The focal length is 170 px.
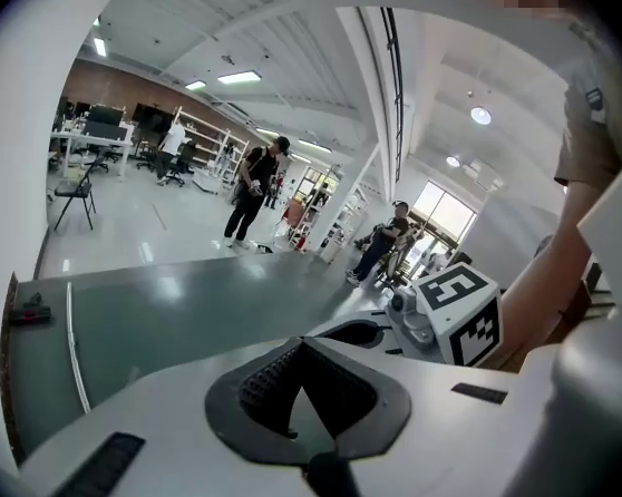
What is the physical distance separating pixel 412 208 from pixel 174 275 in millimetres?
8711

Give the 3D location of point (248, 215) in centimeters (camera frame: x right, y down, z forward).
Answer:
(-96.3, -51.3, 246.5)

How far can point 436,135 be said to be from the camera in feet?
17.294

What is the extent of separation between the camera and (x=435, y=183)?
6.704 m

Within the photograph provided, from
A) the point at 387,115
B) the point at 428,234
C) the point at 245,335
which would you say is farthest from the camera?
the point at 428,234

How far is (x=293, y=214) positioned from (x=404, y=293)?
4224 millimetres

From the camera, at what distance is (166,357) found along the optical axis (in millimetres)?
564

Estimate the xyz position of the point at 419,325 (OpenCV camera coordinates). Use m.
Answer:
(0.095, 0.066, 0.125)

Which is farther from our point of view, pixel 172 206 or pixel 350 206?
pixel 350 206

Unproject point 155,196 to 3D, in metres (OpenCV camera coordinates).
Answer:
(-2.943, -1.033, 2.419)

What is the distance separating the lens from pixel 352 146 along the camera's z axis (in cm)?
417.8

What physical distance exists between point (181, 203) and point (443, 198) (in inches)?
376.52

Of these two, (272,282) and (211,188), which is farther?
(211,188)

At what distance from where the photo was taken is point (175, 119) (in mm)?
3585

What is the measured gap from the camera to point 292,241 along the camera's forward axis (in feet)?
13.198

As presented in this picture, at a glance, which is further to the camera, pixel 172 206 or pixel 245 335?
pixel 172 206

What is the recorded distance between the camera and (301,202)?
4215 millimetres

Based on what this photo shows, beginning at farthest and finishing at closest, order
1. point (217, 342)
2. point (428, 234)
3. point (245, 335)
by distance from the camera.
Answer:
point (428, 234)
point (245, 335)
point (217, 342)

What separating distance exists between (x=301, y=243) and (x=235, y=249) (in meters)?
1.419

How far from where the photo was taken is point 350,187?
3.004 metres

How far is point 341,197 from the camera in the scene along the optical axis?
3.086m

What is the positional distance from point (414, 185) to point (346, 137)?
16.062 ft

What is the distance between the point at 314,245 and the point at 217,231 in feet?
6.064
